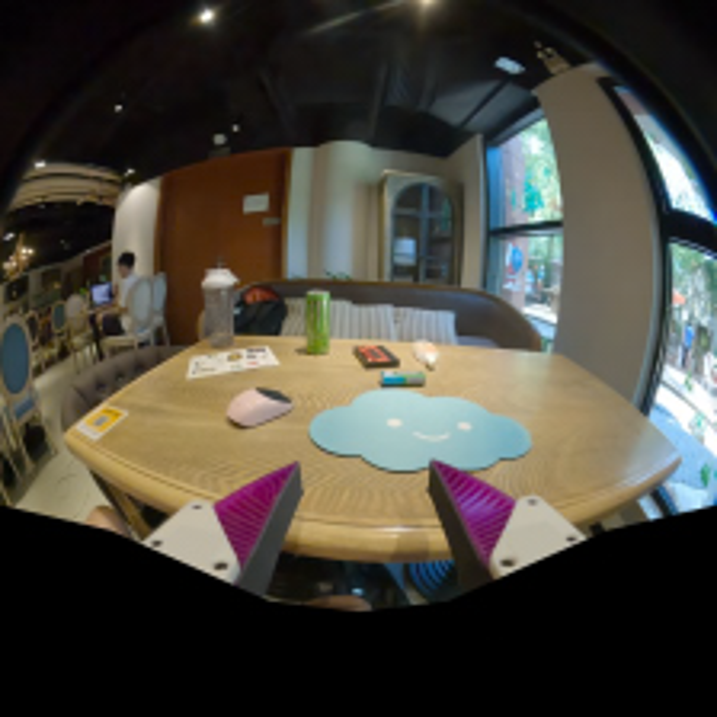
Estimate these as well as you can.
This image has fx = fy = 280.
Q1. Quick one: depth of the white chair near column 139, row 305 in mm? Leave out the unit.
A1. 2116

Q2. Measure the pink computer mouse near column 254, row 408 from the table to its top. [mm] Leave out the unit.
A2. 31

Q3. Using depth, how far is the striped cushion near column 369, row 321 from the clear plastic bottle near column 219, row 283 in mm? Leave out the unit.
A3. 956

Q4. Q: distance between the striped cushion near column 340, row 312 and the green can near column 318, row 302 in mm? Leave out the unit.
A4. 922

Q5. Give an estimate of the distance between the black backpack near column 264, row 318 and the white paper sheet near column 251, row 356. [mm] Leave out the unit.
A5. 955

